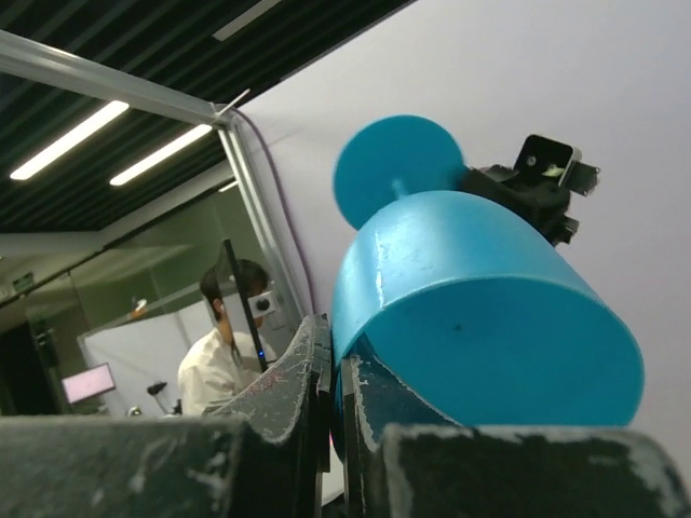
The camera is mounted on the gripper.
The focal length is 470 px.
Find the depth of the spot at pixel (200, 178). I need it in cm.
about 383 centimetres
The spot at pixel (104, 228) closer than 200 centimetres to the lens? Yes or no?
no
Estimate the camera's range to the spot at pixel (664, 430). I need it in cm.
about 63 centimetres
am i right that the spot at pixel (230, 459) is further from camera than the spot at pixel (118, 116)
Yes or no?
no
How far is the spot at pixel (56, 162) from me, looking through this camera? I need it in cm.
about 298 centimetres
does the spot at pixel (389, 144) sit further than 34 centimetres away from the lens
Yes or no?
no
